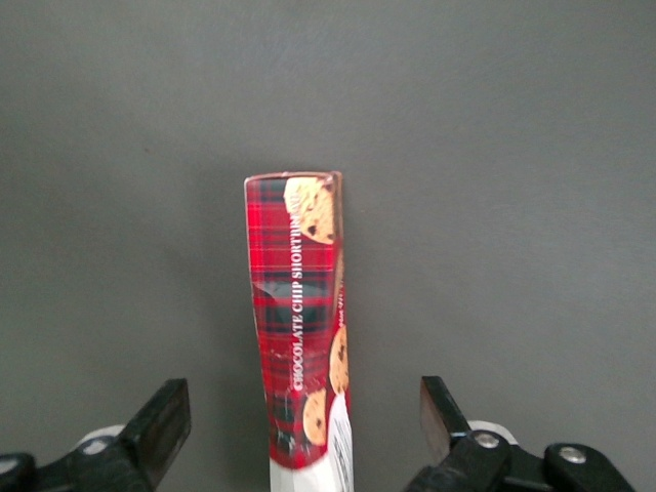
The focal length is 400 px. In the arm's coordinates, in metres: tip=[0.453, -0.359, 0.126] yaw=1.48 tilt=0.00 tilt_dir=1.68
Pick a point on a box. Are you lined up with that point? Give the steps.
Box: at (297, 308)
Going straight down, the gripper lands at: (305, 348)
Error right in the picture ≈ -0.003 m
Error up in the picture ≈ 0.021 m
Picture right, in the arm's axes = (cos(yaw), sin(yaw)) = (cos(1.48), sin(1.48)) = (0.091, 0.996)
Picture up, in the arm's axes = (-sin(yaw), cos(yaw)) = (-0.996, 0.091)
Move = error right × picture right + error up × picture up = -0.003 × (0.091, 0.996) + 0.021 × (-0.996, 0.091) = (-0.021, -0.001) m
New position = tip + move = (0.453, -0.359) + (-0.021, -0.001) = (0.432, -0.360) m
Length of the move = √((-0.021)² + (-0.001)²) = 0.021 m
Lined up (within 0.02 m)? 0.021 ≥ 0.02, so no
